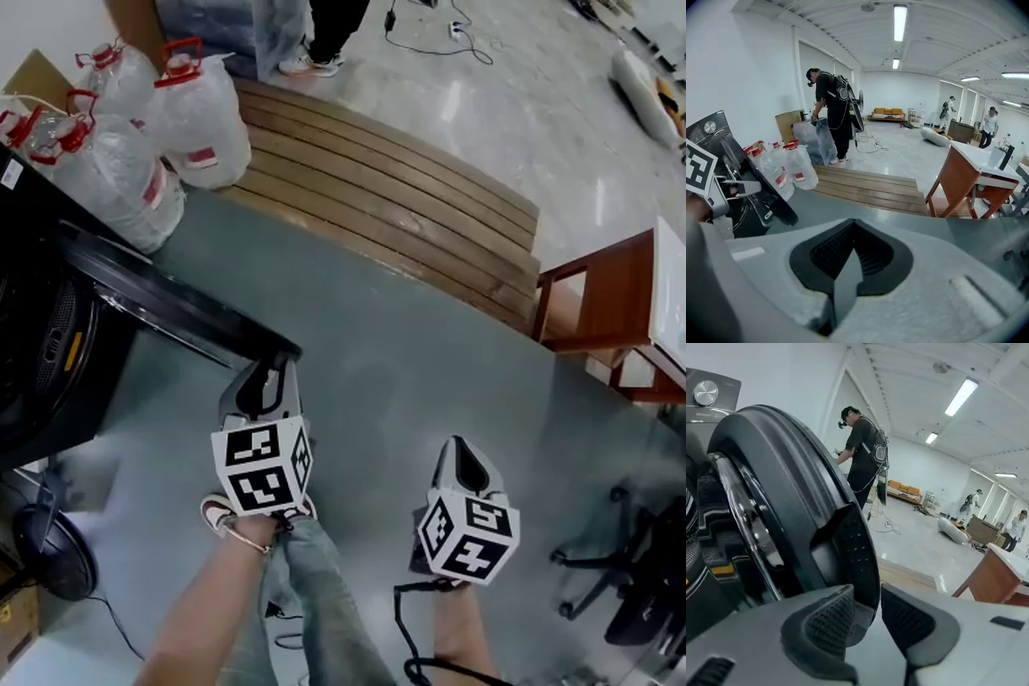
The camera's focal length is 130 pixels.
From where the picture was taken, the spot at pixel (962, 550) is about 232 centimeters away.
The camera sees the spot at pixel (950, 536) at a depth of 274 centimeters.
The spot at pixel (905, 570) appears at a camera distance of 122 centimeters.
The spot at pixel (895, 543) is farther from the camera than the spot at pixel (866, 492) by 41 centimeters.
